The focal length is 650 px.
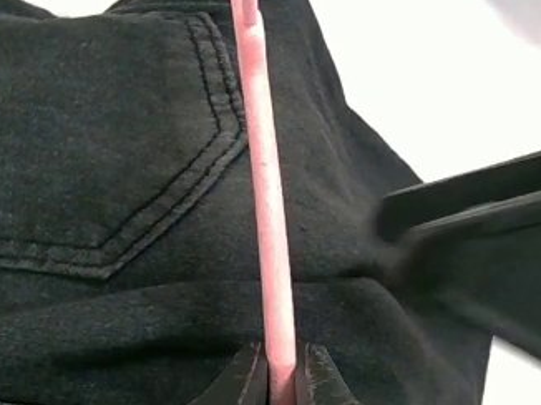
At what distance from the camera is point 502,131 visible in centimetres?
47.7

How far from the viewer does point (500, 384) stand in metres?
0.37

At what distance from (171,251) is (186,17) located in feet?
0.29

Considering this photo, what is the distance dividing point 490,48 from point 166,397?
43.1 centimetres

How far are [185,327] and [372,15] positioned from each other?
1.123 ft

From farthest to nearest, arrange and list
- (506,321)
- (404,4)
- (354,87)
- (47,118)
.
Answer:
(404,4), (354,87), (47,118), (506,321)

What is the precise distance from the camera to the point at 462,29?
512mm

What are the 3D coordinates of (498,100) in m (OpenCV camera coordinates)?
(0.172, -0.076, 0.492)

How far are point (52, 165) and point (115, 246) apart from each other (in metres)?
0.03

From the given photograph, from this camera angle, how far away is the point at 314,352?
131 mm

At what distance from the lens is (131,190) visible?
0.661ft

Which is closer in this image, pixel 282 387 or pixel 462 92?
pixel 282 387

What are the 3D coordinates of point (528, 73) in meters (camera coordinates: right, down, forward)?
(0.209, -0.103, 0.528)

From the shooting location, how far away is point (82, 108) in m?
0.21

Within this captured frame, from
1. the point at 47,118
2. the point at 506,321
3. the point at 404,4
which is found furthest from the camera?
the point at 404,4

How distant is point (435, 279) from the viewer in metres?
0.11

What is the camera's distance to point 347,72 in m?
0.43

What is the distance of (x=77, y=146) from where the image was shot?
206 millimetres

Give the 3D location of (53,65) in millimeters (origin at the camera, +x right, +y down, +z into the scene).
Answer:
(-70, -43, 220)

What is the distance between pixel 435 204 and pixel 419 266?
0.199 ft

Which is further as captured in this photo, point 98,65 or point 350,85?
point 350,85

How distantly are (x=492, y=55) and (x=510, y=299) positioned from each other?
1.452 feet

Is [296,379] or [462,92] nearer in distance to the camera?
[296,379]
